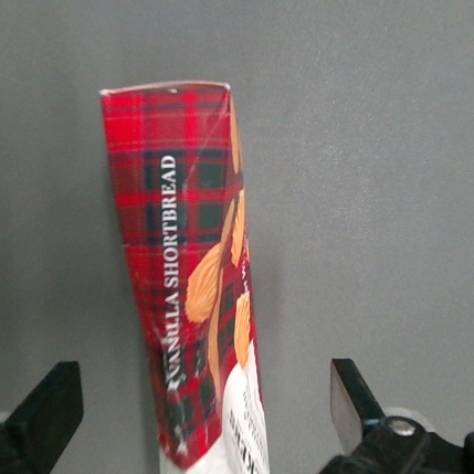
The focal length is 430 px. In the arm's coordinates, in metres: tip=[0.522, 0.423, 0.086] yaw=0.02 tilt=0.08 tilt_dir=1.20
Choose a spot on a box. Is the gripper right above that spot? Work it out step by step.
Box: at (198, 287)
Going straight down, the gripper lands at: (202, 363)
Gap right in the picture ≈ 0.001 m
Gap up in the picture ≈ 0.036 m
Picture right, in the arm's axes = (cos(yaw), sin(yaw)) = (cos(0.02), sin(0.02)) = (1.000, 0.020)
Picture up, in the arm's axes = (-sin(yaw), cos(yaw)) = (-0.020, 1.000)
Move = gap right × picture right + gap up × picture up = 0.001 × (1.000, 0.020) + 0.036 × (-0.020, 1.000) = (0.000, 0.036) m
Goal = tip + move = (0.522, 0.423) + (0.000, 0.036) = (0.522, 0.459) m
Distance to move = √(0.000² + 0.036²) = 0.036 m
Lined up (within 0.02 m)? 0.036 ≥ 0.02, so no
